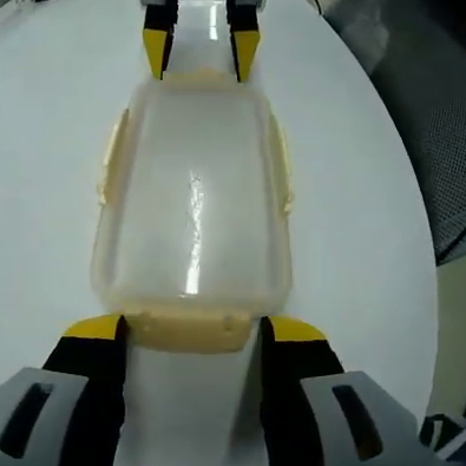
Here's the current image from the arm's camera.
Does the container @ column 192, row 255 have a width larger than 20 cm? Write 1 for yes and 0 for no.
0
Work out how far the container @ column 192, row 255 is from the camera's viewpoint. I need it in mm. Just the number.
138
